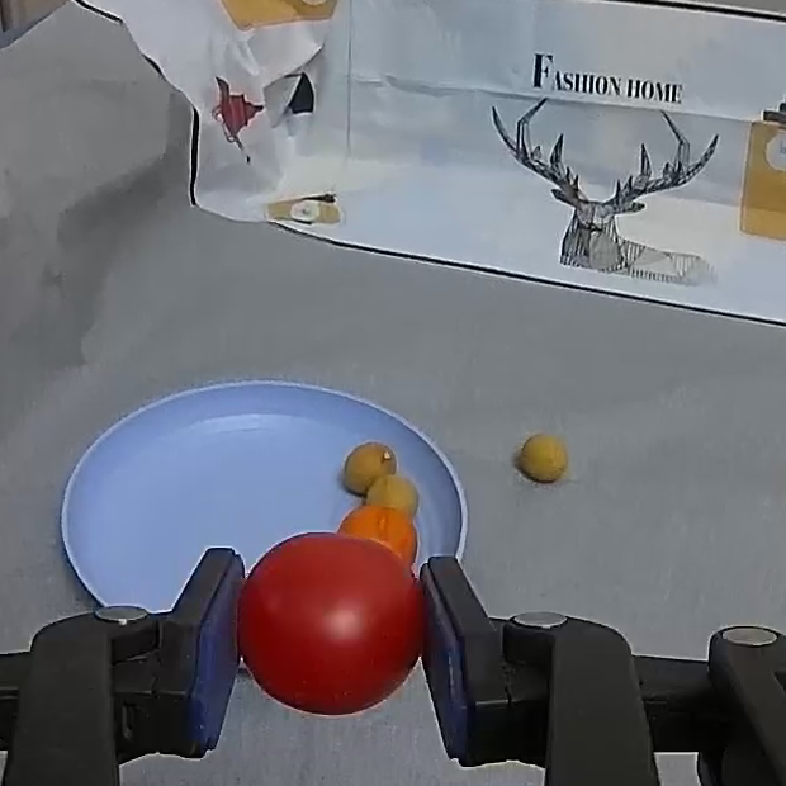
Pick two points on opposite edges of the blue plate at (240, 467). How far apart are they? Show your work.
True size ≈ 19.2 cm
Edges: (62, 521), (439, 450)
Apparent size = sqrt((439 - 62)^2 + (521 - 450)^2) = 384 px
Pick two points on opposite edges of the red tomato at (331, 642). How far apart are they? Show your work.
True size ≈ 2.5 cm
Edges: (331, 534), (331, 714)
Apparent size = 714 - 534 = 180 px
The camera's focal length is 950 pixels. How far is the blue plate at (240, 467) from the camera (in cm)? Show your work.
Distance = focal length * true size / apparent size = 950 * 19.2 / 384 = 47.5 cm
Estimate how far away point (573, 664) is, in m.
0.09
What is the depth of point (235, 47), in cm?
73.8
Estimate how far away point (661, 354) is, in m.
0.60
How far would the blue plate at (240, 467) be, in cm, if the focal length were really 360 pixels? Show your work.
Distance = focal length * true size / apparent size = 360 * 19.2 / 384 = 18.0 cm
